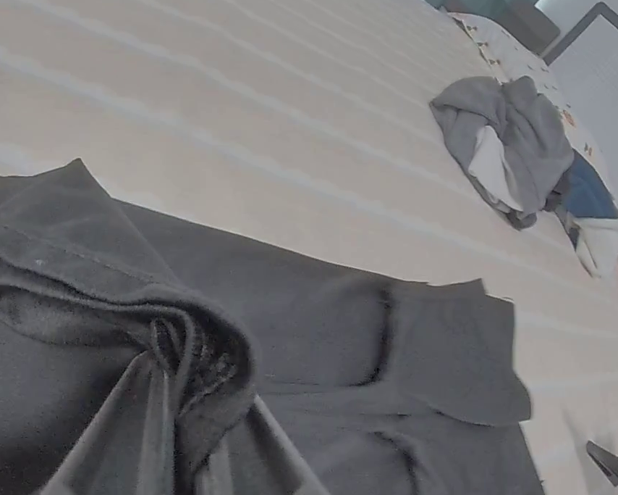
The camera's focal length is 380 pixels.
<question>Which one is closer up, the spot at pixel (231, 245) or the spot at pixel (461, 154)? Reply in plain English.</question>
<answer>The spot at pixel (231, 245) is nearer the lens.</answer>
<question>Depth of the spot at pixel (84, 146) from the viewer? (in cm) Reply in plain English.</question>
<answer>I'd estimate 19.3 centimeters.</answer>
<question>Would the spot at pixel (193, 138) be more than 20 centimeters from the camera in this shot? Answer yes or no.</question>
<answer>Yes.</answer>
